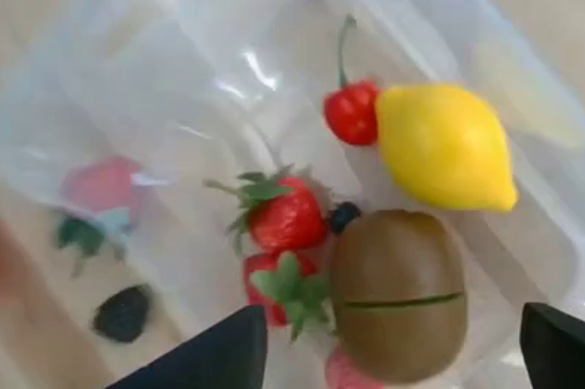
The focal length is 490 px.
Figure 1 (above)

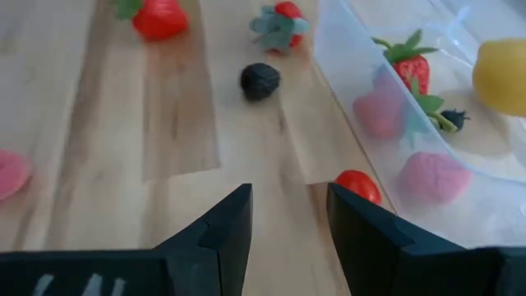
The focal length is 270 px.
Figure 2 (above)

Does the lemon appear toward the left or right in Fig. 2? right
